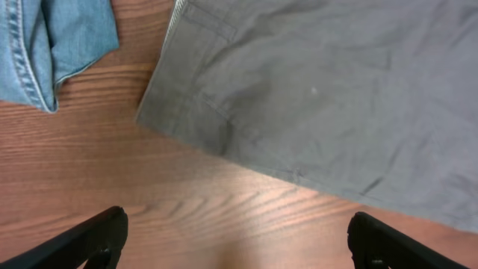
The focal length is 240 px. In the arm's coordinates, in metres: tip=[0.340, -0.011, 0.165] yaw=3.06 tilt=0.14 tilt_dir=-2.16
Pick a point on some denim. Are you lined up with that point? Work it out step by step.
Denim: at (58, 34)
Where the gripper would land: (227, 113)
Error right in the picture ~ -0.146 m
Error up in the picture ~ 0.076 m
Picture right, in the arm's axes = (cos(yaw), sin(yaw)) = (cos(3.06), sin(3.06)) = (-0.997, 0.082)
Picture up, in the arm's axes = (-sin(yaw), cos(yaw)) = (-0.082, -0.997)
Move = error right * picture right + error up * picture up = -0.146 * (-0.997, 0.082) + 0.076 * (-0.082, -0.997) = (0.139, -0.088) m
New position = tip + move = (0.340, -0.011) + (0.139, -0.088) = (0.479, -0.099) m
Length of the move = sqrt(0.139**2 + (-0.088)**2) = 0.165 m
Lined up (within 0.02 m)? 0.165 >= 0.02, so no
